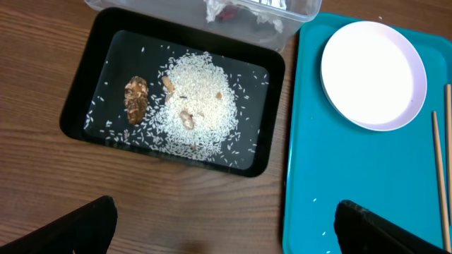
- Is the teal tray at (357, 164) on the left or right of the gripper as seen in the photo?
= right
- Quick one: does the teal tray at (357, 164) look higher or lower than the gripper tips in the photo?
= Higher
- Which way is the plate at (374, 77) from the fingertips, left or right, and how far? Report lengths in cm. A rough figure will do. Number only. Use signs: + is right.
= +25
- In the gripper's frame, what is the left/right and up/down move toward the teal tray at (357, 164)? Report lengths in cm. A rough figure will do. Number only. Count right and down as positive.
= +21, +14
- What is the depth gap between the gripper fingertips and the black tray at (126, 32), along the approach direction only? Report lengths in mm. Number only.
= 301
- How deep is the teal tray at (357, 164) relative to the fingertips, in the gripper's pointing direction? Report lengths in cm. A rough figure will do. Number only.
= 23
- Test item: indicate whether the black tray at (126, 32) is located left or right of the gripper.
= left
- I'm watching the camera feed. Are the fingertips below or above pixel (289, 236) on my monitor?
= Above
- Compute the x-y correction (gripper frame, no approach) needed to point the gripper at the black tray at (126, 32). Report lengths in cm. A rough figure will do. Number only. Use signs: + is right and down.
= -15, -5
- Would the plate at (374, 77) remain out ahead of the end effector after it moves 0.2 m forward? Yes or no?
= Yes
